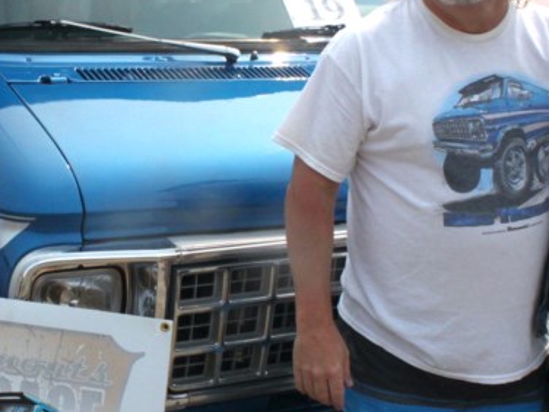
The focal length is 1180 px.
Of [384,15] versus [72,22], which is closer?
[384,15]

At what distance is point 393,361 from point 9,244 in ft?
3.02

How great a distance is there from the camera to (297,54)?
3600mm

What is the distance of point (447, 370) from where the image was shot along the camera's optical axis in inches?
106

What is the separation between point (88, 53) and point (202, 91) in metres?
0.36

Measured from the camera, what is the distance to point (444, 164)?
8.50ft

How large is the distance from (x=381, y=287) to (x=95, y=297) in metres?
0.66

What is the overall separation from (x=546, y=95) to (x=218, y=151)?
787 mm

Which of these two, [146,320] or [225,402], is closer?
[146,320]

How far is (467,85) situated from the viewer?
261 centimetres

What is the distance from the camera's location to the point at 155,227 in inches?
108

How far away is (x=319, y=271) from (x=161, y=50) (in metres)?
1.03

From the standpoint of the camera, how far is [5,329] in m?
2.52

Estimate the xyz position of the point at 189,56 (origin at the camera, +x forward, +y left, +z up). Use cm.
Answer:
(341, 25, 43)

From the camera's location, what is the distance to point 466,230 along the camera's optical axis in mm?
2607

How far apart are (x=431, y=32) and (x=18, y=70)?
1.10 m

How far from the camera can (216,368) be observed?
9.60 feet

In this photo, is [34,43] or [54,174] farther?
[34,43]

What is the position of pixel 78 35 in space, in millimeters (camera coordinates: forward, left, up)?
(3361, 560, 484)

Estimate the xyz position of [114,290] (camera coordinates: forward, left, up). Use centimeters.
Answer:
(274, 37, -20)

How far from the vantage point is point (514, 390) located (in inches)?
109
